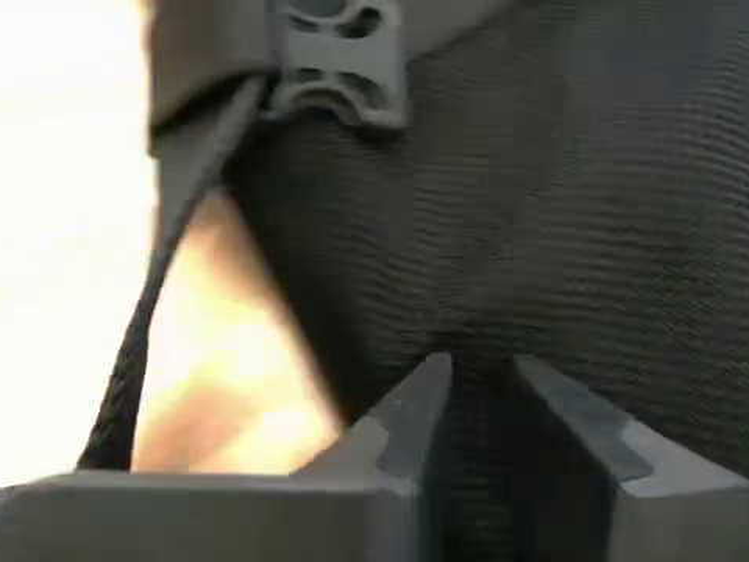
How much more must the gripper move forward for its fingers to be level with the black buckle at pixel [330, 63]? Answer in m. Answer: 0.036
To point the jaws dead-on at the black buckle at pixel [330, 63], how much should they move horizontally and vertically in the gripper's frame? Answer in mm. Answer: 31 left, 64 up
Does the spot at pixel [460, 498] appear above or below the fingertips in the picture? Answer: below
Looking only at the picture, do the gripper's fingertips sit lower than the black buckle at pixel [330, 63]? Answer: yes
